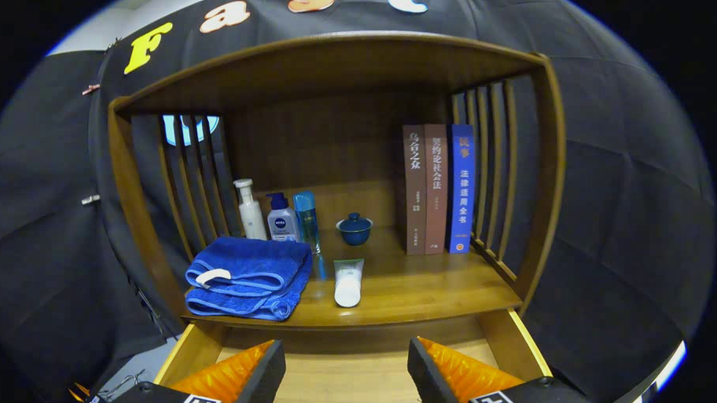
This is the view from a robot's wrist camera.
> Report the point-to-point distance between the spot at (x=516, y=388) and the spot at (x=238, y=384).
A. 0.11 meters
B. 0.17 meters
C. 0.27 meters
A. 0.11 meters
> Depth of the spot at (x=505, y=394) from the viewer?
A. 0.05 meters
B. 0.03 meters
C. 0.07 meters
A. 0.05 meters
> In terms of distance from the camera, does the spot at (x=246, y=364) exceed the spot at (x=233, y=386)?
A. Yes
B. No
A. Yes
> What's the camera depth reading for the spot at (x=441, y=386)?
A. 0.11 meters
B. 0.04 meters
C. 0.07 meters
C. 0.07 meters
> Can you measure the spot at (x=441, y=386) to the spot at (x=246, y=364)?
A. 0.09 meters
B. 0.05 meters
A. 0.09 meters
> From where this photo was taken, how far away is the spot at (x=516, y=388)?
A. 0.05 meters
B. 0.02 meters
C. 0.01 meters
A. 0.05 meters
